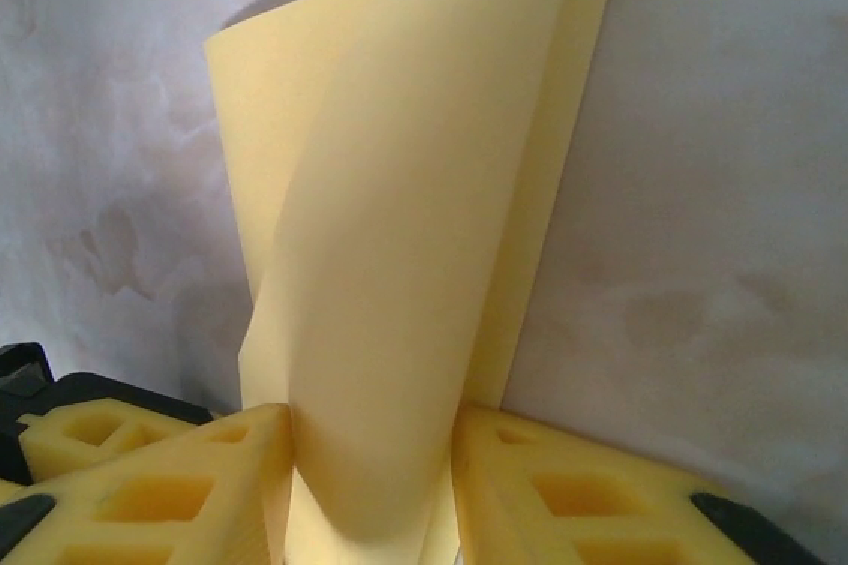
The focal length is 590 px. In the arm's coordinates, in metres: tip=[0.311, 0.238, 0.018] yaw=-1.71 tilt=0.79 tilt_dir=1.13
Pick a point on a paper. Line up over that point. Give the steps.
Paper: at (405, 176)
Spot straight below the gripper: (378, 434)
Error right in the picture ≈ 0.003 m
Error up in the picture ≈ 0.042 m
Picture right, in the arm's axes = (cos(yaw), sin(yaw)) = (cos(-1.71), sin(-1.71)) = (-0.139, -0.990)
Picture up, in the arm's axes = (-sin(yaw), cos(yaw)) = (0.990, -0.139)
Move = error right × picture right + error up × picture up = 0.003 × (-0.139, -0.990) + 0.042 × (0.990, -0.139) = (0.041, -0.009) m
Target = tip + move = (0.311, 0.238) + (0.041, -0.009) = (0.352, 0.229) m
Distance to move = √(0.041² + (-0.009)²) = 0.042 m
Already lined up (within 0.02 m)? 0.042 ≥ 0.02, so no
